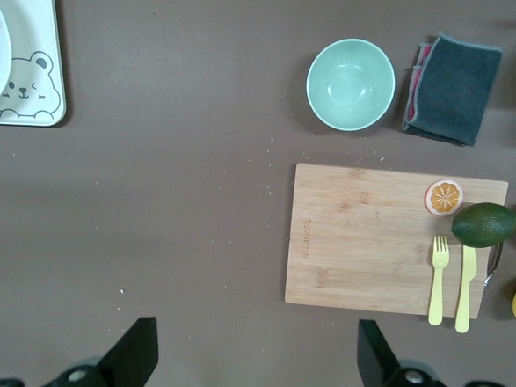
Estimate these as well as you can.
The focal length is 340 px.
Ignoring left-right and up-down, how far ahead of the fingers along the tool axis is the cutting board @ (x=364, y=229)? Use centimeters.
The cutting board @ (x=364, y=229) is 37.6 cm ahead.
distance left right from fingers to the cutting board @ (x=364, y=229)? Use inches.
5.6 in right, approximately.
